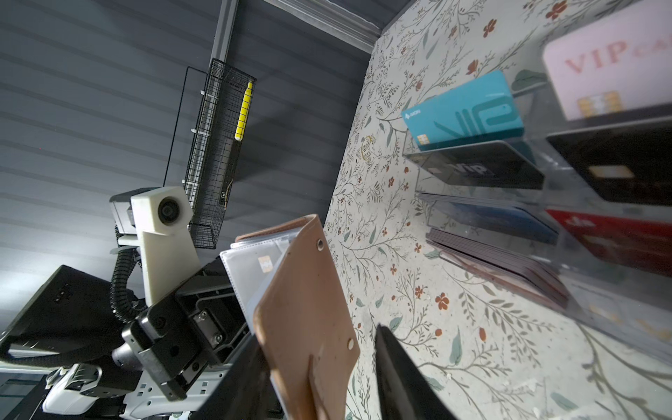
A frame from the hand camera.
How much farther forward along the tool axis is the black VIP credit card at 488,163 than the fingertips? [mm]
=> 77 millimeters forward.
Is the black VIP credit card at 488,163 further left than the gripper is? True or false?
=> False
